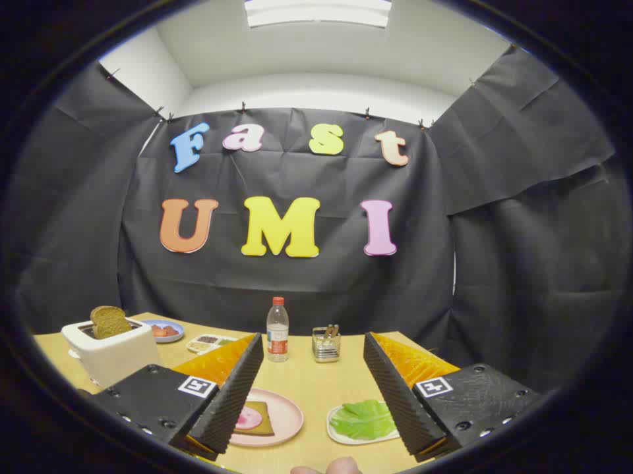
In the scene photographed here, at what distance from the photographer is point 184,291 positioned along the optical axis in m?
0.826

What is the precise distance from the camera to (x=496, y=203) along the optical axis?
64.0 cm

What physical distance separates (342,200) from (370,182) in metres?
0.187

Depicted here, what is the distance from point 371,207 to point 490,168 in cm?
64.1

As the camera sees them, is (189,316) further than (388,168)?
No

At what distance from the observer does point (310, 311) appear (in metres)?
0.890

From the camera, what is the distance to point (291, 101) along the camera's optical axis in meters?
1.065

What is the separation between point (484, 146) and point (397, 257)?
783 mm

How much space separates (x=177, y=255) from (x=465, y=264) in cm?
138.6

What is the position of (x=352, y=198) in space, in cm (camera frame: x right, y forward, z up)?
(17.4, 100.9, 21.5)

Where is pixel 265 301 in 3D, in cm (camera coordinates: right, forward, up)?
(-22.6, 87.5, -32.2)

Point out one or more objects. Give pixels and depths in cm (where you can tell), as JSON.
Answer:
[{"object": "toaster", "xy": [111, 352]}, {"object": "small wooden worktop", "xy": [316, 388], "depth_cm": 37.5}, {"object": "water bottle", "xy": [277, 329]}, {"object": "light panel", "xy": [318, 12]}]

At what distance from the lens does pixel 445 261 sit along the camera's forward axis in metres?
0.921

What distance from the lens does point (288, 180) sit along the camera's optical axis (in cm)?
99.4

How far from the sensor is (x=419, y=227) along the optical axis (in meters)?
0.969

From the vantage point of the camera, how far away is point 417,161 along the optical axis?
1.021 m

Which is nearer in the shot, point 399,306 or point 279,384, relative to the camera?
point 279,384

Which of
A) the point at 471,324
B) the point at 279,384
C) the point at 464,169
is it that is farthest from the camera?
the point at 464,169
